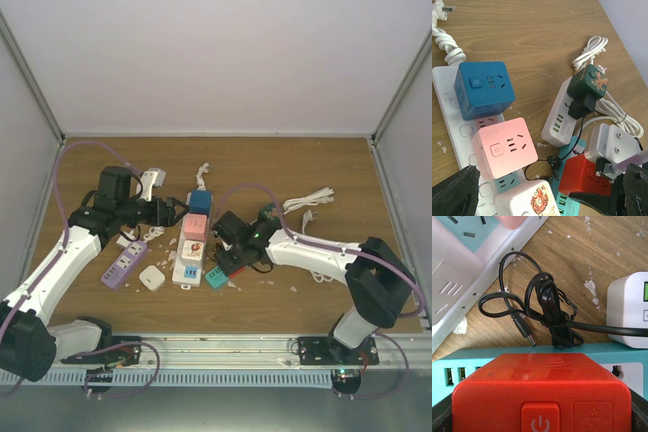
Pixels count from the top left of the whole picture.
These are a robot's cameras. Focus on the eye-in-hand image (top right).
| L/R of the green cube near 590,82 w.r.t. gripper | right |
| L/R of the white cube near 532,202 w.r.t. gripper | left |
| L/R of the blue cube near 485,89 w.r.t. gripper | left |
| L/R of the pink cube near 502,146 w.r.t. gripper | left |
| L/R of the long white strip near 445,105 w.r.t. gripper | left |
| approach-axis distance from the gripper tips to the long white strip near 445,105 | 6.1 in |
